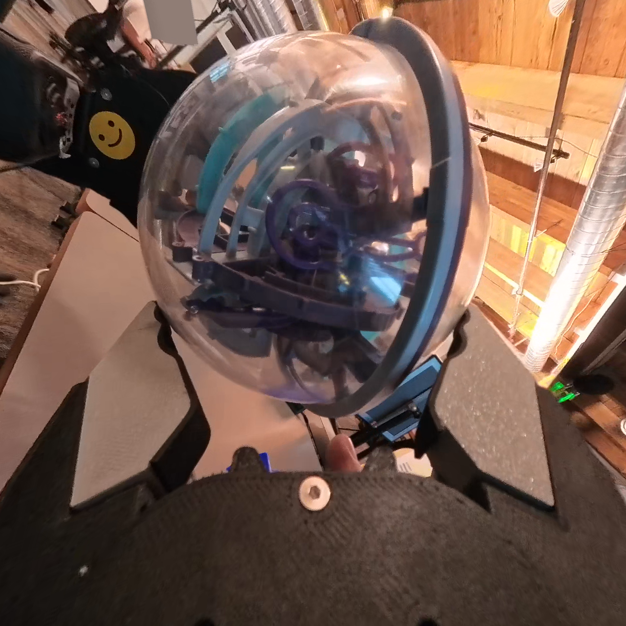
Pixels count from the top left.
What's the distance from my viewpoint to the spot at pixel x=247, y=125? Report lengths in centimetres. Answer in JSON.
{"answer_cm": 8.3}

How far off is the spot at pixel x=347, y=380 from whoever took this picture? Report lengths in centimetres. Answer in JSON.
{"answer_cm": 8.9}

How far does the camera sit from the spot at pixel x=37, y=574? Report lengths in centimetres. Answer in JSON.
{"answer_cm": 4.3}

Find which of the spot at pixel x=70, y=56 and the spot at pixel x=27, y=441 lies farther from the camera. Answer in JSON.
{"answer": "spot at pixel x=70, y=56"}

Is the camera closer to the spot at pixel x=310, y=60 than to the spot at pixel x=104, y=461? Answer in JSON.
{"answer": false}

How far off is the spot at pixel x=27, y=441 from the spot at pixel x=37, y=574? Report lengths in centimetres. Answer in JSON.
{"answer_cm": 28.5}

